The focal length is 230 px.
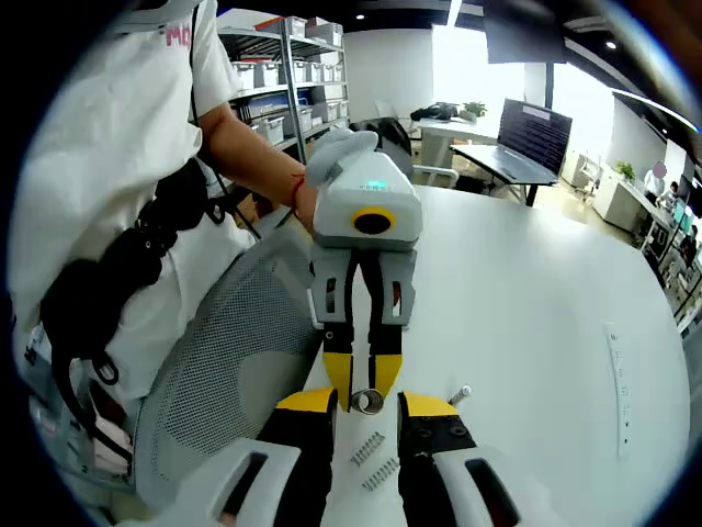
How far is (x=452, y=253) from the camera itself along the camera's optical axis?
17.91 inches

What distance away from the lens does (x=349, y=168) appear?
13.1 centimetres

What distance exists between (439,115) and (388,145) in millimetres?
1604

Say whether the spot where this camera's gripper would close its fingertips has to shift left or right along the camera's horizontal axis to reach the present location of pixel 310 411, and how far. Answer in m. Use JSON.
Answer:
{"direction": "left", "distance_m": 0.025}

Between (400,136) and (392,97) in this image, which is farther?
(392,97)

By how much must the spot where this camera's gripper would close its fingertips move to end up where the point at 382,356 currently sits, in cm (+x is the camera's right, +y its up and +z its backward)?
(1.0, 0.7, -3.4)

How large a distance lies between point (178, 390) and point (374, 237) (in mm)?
262

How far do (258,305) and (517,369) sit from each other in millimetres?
390

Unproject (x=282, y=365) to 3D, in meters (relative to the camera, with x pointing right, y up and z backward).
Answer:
(-0.117, -0.125, -0.310)

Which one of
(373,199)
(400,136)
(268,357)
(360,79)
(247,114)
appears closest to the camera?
(373,199)

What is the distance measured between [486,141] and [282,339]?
2.08m

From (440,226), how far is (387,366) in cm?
44.0

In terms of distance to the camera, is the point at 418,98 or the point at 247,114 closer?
the point at 247,114

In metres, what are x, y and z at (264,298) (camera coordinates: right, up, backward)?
(-0.137, -0.026, -0.305)

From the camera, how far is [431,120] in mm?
1924

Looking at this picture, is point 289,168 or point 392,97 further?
point 392,97

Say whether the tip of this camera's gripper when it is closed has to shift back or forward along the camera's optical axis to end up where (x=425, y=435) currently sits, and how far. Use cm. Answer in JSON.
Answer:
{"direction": "back", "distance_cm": 5.8}

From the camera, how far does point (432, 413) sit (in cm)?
8.1

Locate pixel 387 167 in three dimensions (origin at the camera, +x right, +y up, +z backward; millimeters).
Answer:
(16, 71, -135)

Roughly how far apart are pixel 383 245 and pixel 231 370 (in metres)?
0.24

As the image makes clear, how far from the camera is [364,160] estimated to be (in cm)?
13.5

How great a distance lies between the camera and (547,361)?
0.27 m

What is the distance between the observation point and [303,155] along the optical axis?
1.77 m

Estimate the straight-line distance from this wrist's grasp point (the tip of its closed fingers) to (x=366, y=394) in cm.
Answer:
3.7

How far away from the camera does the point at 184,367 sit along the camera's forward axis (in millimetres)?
192

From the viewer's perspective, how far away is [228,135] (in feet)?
0.74

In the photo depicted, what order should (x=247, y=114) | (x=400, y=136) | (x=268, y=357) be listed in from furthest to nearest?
(x=247, y=114), (x=400, y=136), (x=268, y=357)
